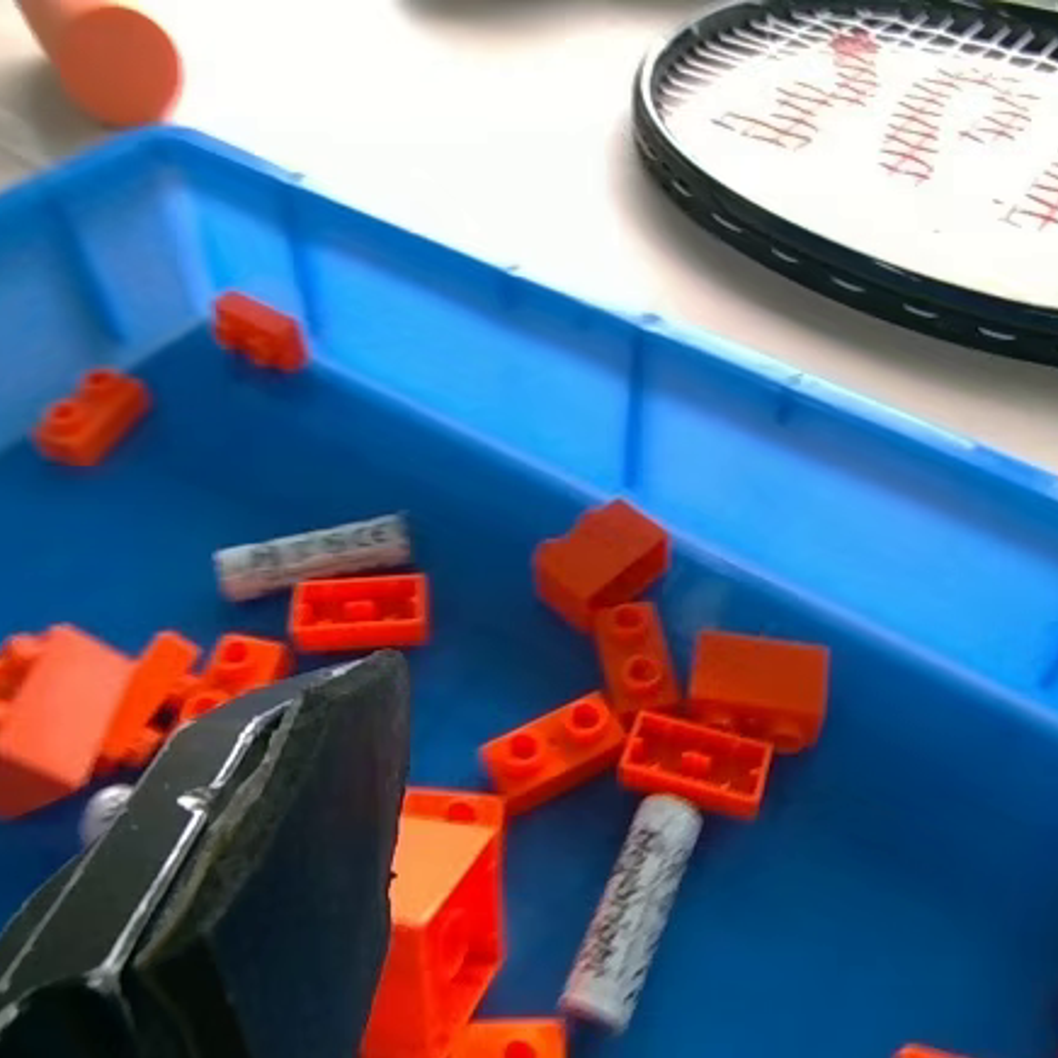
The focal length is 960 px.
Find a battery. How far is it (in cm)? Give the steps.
Location: (624, 933)
Opposite edges: (591, 1019), (675, 796)
Span in the image = √((675 − 591)² + (1019 − 796)²) = 238 px
Physical span ≈ 4.3 cm
Distance = focal length × physical span / span in the image = 960 × 4.3 / 238 = 17.3 cm
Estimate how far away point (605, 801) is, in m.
0.19
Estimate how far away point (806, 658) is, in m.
0.20
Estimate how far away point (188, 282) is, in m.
0.28
